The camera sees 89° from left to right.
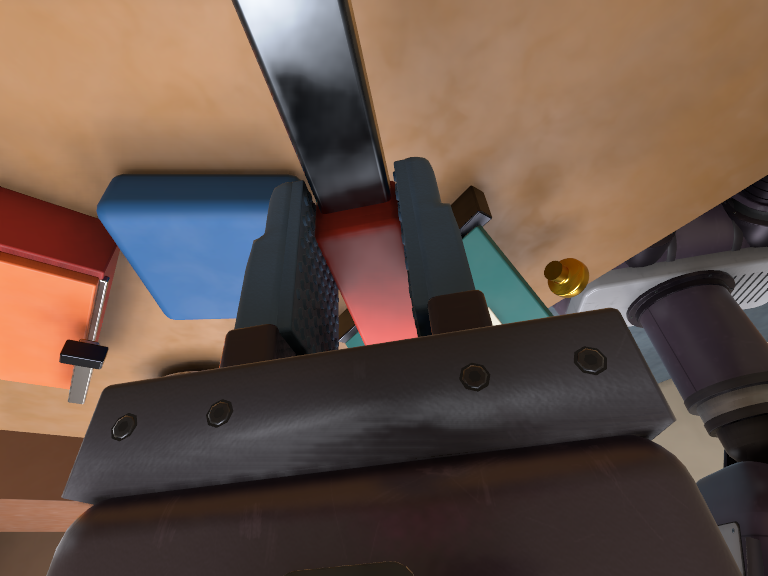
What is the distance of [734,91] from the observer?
0.29 metres

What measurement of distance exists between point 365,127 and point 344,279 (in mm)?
49

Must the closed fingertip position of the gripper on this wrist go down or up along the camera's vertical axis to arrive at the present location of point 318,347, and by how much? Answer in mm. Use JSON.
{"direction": "down", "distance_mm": 39}

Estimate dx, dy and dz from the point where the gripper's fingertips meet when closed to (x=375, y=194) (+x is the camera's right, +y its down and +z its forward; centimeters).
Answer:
(0.5, -0.4, -1.6)

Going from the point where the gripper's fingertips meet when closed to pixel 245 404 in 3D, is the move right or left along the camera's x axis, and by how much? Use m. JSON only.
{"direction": "left", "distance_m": 0.017}

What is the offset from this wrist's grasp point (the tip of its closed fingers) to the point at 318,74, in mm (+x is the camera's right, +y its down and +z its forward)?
(-7, -24, -43)

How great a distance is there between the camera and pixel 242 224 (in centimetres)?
29.8

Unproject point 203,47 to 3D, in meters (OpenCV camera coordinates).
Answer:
(-0.113, -0.150, 0.246)

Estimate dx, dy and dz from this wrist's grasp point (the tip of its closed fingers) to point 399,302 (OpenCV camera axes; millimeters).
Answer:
(13, 28, 12)

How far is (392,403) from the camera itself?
63 mm

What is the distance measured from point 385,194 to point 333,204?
1.5 centimetres

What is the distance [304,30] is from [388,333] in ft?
0.35

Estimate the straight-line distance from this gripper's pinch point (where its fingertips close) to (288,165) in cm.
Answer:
21.5

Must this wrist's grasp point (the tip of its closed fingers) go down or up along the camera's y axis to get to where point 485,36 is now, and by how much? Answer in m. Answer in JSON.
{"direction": "up", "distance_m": 0.138}

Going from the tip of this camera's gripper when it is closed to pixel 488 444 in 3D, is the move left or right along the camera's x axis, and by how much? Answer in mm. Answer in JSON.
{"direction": "right", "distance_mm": 22}

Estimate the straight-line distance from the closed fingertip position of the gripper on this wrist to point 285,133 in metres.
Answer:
0.20

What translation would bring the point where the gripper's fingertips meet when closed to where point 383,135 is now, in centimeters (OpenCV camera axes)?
(0.7, -9.4, 17.4)

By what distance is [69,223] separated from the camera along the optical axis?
32.8cm

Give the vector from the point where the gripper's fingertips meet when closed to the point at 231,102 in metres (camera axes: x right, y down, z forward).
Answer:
(-0.099, -0.106, 0.145)

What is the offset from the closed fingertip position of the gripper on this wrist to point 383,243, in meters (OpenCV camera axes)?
(0.007, 0.010, -0.012)
